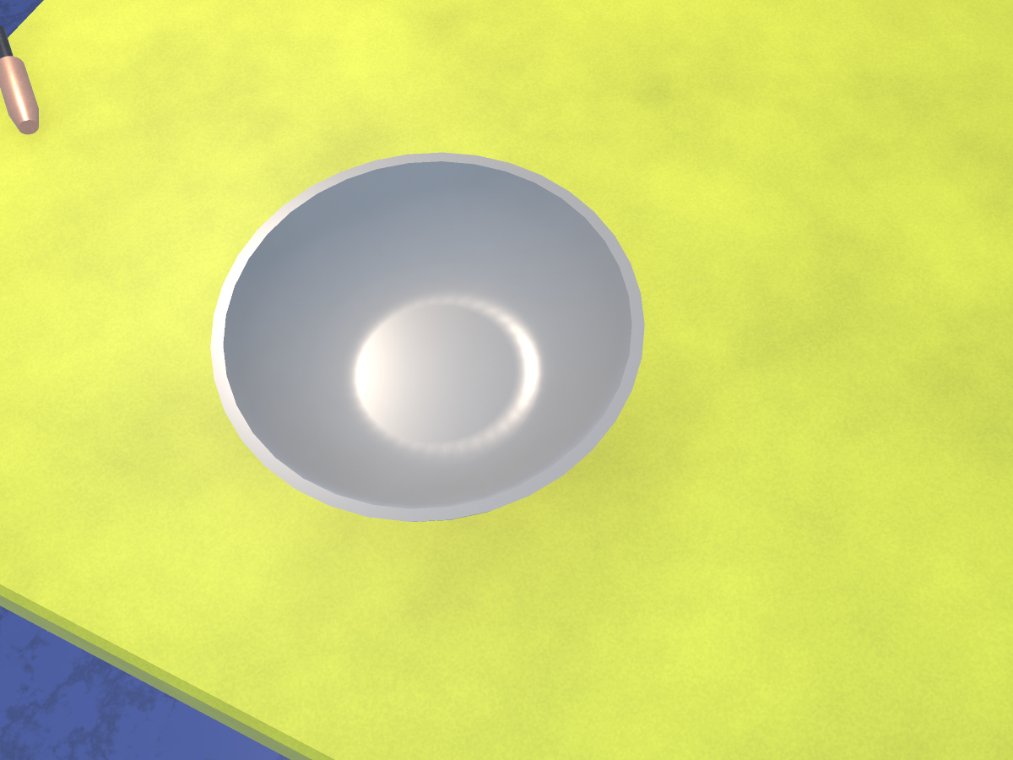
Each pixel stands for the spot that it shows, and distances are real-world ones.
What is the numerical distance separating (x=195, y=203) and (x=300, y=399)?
0.08 m

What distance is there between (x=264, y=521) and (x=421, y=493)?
41mm

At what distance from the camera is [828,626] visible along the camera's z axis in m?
0.26

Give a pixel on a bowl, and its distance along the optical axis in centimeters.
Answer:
[427,337], 29.9 centimeters

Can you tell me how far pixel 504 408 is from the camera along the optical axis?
288 millimetres

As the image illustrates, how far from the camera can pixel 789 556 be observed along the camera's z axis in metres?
0.27

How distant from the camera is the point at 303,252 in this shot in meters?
0.29

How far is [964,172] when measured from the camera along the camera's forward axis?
326mm

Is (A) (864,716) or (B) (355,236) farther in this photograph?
(B) (355,236)

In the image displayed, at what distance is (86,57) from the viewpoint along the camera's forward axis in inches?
14.08

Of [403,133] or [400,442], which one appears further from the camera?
[403,133]

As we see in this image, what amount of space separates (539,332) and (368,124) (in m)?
0.09

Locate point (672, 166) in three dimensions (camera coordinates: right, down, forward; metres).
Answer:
(0.048, -0.062, 0.330)

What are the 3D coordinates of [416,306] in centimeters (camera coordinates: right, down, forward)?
(-2.4, -2.0, 30.4)

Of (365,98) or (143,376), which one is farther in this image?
(365,98)

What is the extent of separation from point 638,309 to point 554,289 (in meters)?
0.03

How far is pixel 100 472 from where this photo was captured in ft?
0.94

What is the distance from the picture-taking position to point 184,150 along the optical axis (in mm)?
338
